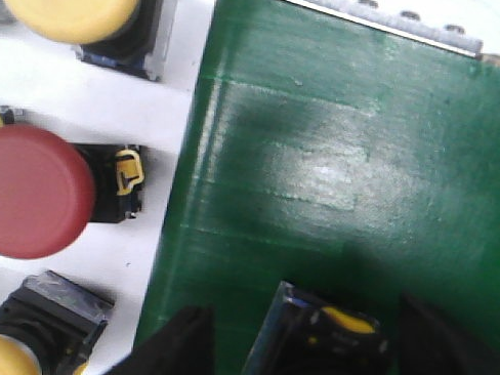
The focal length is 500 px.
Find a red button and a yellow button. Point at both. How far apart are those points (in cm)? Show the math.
Red button: pixel (35, 192), depth ≈ 14.1 cm
Yellow button: pixel (74, 21), depth ≈ 13.7 cm
Gap in the image plane ≈ 4.8 cm
Depth gap = 14.1 - 13.7 = 0.4 cm
Distance = √(gap in the image plane² + depth gap²) = √(4.8² + 0.4²) = 4.8 cm
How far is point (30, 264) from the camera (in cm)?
22.2
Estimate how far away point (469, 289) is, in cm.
16.1
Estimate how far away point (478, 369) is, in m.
0.09
